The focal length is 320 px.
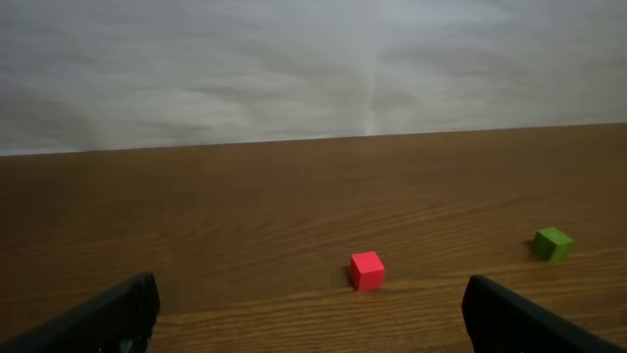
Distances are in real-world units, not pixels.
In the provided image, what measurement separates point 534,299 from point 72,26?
2.371 feet

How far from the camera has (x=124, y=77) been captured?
21.56 inches

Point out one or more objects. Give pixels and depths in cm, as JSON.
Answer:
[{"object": "pale wall", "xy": [293, 68], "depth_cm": 58.8}]

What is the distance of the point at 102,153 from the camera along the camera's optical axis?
0.586 metres

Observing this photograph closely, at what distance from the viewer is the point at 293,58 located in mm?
580

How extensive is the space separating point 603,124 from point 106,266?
1.082 metres

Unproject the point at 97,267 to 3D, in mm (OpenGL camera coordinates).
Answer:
(-228, -97, -341)

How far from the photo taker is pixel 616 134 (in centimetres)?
72.7

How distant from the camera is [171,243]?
0.376m

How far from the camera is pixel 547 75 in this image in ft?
2.256

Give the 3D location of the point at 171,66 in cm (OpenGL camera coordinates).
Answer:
(-23.8, 19.4, -55.2)

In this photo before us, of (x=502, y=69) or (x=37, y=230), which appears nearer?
(x=37, y=230)

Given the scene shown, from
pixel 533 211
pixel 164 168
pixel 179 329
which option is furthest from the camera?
pixel 164 168

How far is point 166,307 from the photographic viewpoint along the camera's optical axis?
0.298 m

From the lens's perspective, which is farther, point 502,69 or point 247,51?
point 502,69

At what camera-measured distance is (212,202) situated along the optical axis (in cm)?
45.5

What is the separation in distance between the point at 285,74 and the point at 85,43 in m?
0.331

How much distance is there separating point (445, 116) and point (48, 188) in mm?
743
